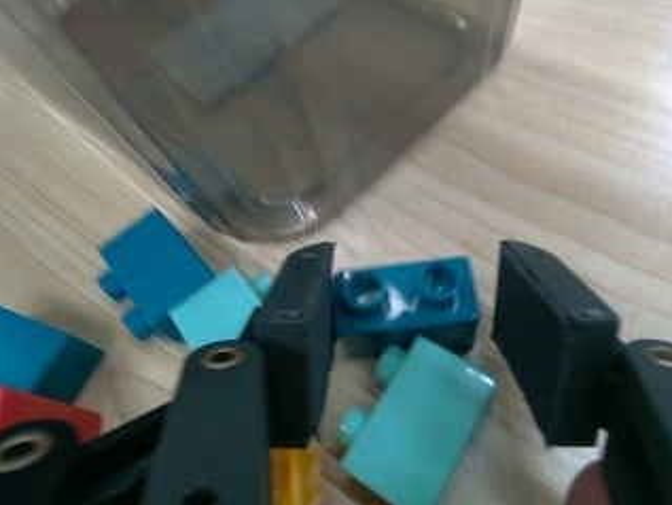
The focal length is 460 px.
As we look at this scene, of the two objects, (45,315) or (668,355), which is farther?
(45,315)

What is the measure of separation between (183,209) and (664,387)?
0.451ft

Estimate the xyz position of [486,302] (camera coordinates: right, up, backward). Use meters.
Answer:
(0.039, -0.013, -0.115)

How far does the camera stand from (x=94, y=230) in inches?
6.11

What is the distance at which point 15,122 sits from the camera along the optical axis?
7.60 inches

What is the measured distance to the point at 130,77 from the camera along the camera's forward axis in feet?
0.251

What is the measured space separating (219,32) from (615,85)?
13.1 centimetres

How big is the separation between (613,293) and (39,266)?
0.551ft

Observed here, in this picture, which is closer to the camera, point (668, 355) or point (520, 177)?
point (668, 355)

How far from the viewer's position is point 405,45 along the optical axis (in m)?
0.107

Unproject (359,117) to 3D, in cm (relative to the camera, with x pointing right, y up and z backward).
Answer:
(0.6, 3.3, -11.2)

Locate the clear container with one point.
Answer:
(280, 105)

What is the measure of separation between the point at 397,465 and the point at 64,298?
112 mm

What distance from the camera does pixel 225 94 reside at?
8.5cm

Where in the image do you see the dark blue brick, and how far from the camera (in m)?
(408,302), 0.087 m

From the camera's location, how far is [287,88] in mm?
90

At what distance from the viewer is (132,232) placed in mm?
132

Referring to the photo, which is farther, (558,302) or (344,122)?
(344,122)

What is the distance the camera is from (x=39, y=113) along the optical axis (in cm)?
19.3
